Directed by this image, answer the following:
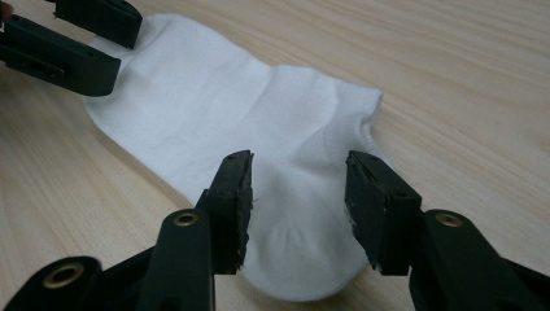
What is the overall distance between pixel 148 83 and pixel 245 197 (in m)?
0.11

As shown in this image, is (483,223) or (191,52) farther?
(191,52)

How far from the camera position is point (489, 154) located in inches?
4.70

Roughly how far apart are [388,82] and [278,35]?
0.235 feet

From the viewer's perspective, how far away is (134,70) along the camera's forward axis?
0.514ft

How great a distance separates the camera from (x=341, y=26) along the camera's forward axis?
0.17 meters

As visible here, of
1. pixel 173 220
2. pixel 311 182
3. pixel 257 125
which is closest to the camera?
pixel 173 220

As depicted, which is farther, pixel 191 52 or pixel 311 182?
pixel 191 52

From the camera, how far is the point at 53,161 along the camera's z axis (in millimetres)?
150

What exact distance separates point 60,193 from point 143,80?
0.233 ft

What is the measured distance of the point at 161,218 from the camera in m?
0.13

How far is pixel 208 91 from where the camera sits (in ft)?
0.46

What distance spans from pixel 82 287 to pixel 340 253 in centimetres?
6.7

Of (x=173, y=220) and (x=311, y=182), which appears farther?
(x=311, y=182)

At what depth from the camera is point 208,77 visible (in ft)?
0.47

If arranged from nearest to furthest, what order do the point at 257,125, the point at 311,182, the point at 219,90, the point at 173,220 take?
1. the point at 173,220
2. the point at 311,182
3. the point at 257,125
4. the point at 219,90

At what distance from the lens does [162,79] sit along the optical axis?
0.15 metres

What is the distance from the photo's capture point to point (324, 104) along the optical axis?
0.11 meters

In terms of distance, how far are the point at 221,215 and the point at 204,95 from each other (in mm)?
85

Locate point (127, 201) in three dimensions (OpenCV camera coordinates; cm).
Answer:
(-6.9, 2.2, 13.2)

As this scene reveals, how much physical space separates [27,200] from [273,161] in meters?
0.13

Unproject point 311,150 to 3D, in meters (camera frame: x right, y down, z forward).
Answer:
(0.013, -0.001, 0.100)

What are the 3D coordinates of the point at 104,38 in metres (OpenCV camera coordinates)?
(-0.103, -0.071, 0.170)
